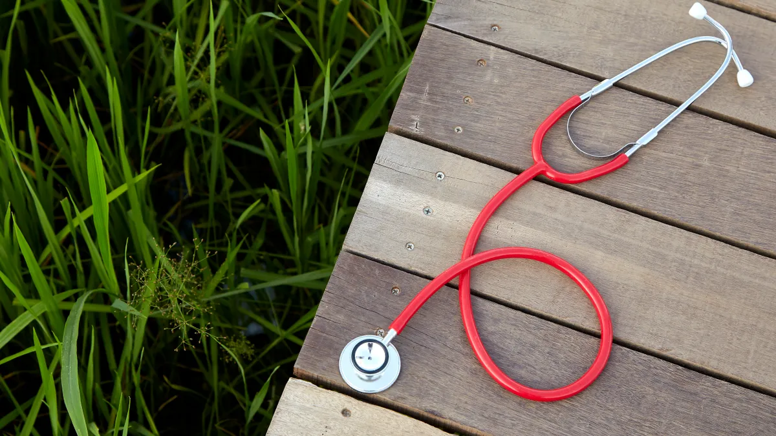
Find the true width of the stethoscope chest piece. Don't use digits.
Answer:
forty-six millimetres
